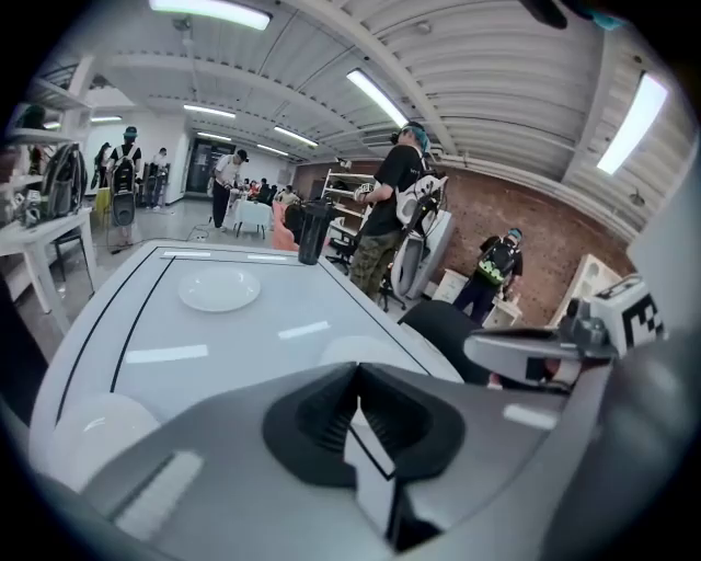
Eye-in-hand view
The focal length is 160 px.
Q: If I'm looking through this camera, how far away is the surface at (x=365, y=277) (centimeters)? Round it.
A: Approx. 117 cm
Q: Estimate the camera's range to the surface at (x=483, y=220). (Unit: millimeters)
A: Approx. 2268 mm
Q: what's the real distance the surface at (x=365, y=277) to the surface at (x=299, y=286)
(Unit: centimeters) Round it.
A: Approx. 82 cm
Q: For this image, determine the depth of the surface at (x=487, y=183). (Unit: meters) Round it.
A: Approx. 2.13 m
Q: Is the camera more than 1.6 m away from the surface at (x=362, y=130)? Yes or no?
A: Yes
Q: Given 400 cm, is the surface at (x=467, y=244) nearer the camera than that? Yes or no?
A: Yes
